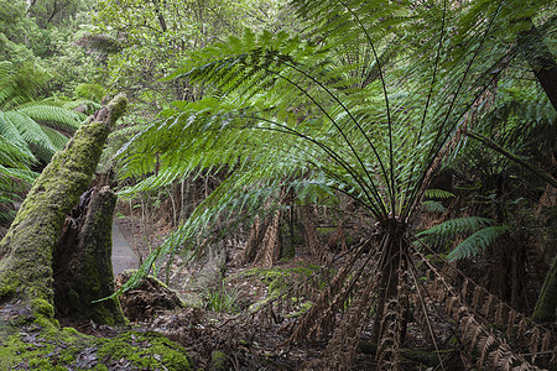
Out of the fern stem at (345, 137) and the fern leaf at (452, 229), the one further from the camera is the fern leaf.
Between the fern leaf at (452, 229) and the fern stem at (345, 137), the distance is 1.8 meters.
